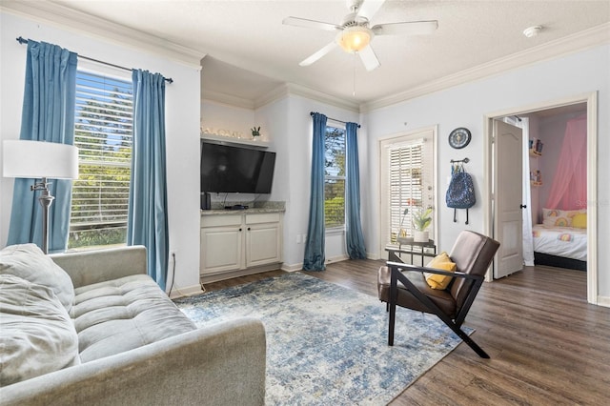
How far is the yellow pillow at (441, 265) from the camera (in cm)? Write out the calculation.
Endpoints: (452, 260), (428, 285)
True size ≈ 26.5 cm
Size in the image = √((452 − 428)² + (285 − 260)²) = 35 px
Focal length ≈ 290 px
Distance from the camera = focal length × true size ÷ size in the image = 290 × 26.5 ÷ 35 = 219.6 cm
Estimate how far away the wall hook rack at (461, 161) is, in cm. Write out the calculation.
Endpoints: (450, 160), (469, 160)
True size ≈ 26.4 cm
Size in the image = 469 − 450 = 19 px
Distance from the camera = focal length × true size ÷ size in the image = 290 × 26.4 ÷ 19 = 402.9 cm
